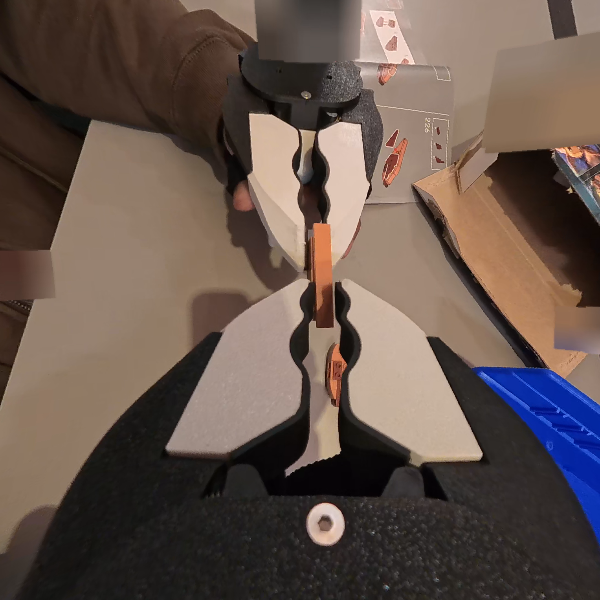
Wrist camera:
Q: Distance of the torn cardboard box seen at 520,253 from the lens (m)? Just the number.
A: 0.341
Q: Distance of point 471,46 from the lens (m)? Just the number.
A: 0.421
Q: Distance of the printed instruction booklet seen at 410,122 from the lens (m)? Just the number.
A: 0.340
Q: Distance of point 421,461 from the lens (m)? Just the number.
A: 0.061
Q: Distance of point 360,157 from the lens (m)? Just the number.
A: 0.176
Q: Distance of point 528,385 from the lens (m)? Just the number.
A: 0.222
